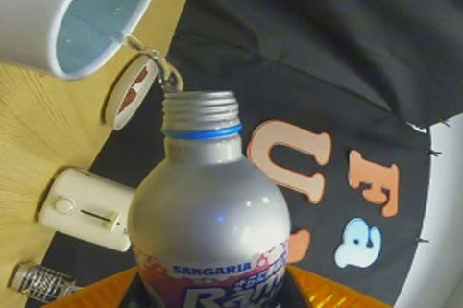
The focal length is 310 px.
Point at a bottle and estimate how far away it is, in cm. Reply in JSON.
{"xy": [208, 207], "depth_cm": 10.1}
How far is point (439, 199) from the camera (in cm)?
141.0
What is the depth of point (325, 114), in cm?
109.5
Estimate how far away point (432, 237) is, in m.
1.38
